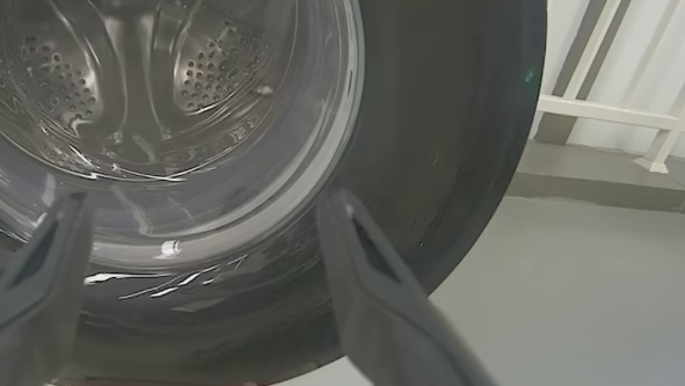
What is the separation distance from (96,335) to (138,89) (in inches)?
7.92

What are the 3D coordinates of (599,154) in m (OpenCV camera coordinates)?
(0.793, -0.123, 1.985)

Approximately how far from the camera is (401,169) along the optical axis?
414 mm

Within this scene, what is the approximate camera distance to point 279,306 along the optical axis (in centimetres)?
46.5

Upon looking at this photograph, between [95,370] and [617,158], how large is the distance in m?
1.885

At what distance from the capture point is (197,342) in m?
0.448

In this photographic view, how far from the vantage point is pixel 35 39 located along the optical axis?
0.382m

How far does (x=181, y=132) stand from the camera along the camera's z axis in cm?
44.4

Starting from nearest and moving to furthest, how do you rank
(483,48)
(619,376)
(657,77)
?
1. (483,48)
2. (619,376)
3. (657,77)

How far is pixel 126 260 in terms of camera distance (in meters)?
0.440

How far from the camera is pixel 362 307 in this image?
3.18 inches

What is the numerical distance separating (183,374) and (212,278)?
80 mm

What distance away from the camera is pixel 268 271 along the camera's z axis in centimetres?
46.1

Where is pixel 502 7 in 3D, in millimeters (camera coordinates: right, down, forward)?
(90, -106, 344)

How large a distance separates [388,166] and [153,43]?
197 mm

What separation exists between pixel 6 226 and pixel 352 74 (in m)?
0.288

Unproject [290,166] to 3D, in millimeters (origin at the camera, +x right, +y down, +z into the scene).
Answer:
(-40, -20, 450)

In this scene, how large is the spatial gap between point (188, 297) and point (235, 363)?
0.064m

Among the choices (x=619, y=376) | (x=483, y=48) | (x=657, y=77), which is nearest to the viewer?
(x=483, y=48)

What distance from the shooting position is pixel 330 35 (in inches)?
15.96

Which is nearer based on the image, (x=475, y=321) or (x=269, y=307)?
(x=269, y=307)

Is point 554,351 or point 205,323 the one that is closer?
point 205,323

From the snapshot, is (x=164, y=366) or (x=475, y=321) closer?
(x=164, y=366)
